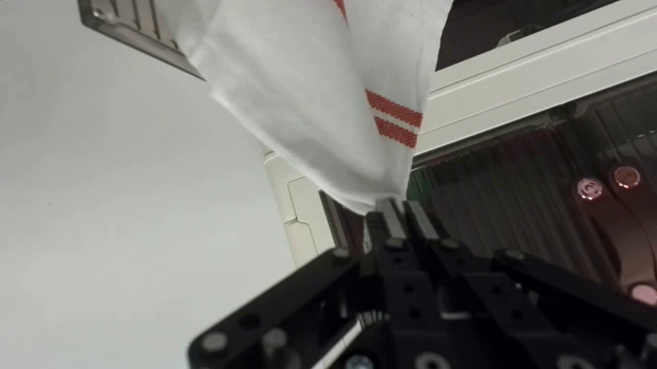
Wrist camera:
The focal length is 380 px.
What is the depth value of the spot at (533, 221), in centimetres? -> 109.5 centimetres.
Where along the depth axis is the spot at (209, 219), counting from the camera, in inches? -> 26.3 inches.
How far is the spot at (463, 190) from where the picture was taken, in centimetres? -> 116.9 centimetres.
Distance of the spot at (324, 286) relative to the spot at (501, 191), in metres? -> 1.164 metres.
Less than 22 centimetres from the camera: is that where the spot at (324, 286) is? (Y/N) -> Y.
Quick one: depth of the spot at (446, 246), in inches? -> 5.0 inches.
